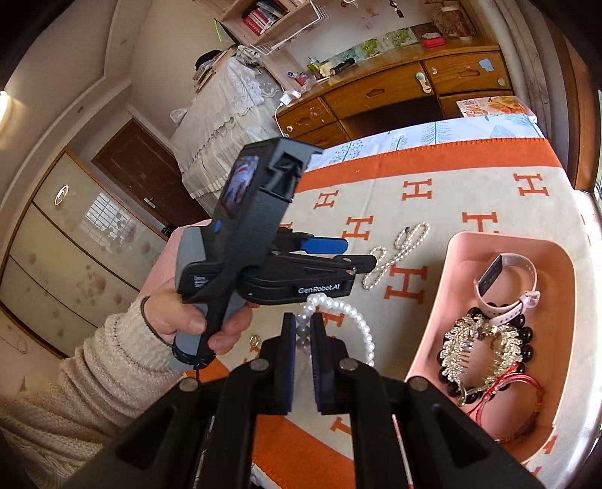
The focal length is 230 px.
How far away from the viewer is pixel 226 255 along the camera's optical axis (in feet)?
0.428

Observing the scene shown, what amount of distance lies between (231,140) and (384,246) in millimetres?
1400

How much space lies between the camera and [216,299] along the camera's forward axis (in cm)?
14.0

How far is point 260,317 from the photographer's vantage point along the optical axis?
13.61 inches

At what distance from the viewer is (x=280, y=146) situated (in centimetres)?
12.1

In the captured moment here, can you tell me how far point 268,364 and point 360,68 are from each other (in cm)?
120.7

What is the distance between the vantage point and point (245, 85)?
1053mm

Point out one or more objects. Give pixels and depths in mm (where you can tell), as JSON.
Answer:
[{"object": "black bead bracelet", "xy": [525, 337]}, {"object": "wooden dresser", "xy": [376, 94], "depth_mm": 747}, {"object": "pink watch", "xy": [506, 278]}, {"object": "gold comb", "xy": [474, 346], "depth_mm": 146}, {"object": "pink tray", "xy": [433, 331], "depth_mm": 163}]

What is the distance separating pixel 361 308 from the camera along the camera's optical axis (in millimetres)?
251

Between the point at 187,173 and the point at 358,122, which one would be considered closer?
the point at 358,122

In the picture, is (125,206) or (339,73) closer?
(339,73)

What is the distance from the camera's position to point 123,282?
2.186 metres

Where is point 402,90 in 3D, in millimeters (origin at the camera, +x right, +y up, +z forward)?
(402, 674, 671)

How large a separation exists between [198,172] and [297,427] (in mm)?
2091

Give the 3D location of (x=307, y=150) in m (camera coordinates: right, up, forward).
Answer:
(0.004, 0.066, 0.128)

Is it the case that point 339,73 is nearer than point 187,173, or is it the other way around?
point 339,73

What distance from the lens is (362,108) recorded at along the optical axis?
0.846m

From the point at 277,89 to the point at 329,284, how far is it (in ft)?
4.845
